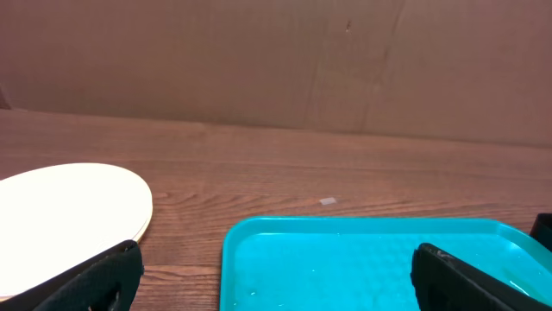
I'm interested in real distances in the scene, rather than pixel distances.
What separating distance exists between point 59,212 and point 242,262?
0.736ft

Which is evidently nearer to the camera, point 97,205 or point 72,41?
point 97,205

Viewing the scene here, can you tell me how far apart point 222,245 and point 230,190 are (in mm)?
127

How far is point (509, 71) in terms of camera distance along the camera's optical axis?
0.633m

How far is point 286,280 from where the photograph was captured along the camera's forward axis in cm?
28.7

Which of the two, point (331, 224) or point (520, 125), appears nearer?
point (331, 224)

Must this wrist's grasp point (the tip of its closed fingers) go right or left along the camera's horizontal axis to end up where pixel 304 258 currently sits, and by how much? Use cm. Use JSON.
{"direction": "right", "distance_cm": 3.1}

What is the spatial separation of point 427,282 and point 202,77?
0.555 metres

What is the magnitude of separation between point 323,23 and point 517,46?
1.456 ft

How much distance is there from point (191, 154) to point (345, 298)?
336 millimetres

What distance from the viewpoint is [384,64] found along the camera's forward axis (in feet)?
1.931

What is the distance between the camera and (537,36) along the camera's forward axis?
0.598m

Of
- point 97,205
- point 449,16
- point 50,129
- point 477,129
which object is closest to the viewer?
point 97,205

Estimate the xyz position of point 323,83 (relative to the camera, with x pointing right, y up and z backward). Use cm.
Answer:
(9.7, 15.5, -59.6)

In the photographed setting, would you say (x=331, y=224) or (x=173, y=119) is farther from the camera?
(x=173, y=119)

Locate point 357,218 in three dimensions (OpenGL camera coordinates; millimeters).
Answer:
(106, -82, -370)

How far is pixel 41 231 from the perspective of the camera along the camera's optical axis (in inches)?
11.72

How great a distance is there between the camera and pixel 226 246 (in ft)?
0.964

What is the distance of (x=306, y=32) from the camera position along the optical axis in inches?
21.05

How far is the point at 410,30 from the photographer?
557 millimetres

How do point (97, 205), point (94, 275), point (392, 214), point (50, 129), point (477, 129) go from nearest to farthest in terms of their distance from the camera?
point (94, 275) → point (97, 205) → point (392, 214) → point (50, 129) → point (477, 129)

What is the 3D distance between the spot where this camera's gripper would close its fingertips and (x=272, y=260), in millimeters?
226

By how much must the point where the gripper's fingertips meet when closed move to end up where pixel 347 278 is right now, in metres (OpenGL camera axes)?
(0.076, -0.097, -0.204)

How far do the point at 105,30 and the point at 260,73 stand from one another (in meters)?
0.295

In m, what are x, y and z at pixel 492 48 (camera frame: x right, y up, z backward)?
(0.467, 0.233, -0.600)

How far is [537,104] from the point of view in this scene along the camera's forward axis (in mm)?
692

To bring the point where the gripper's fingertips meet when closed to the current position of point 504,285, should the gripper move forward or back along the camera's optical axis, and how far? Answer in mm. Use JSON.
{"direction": "back", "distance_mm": 30}
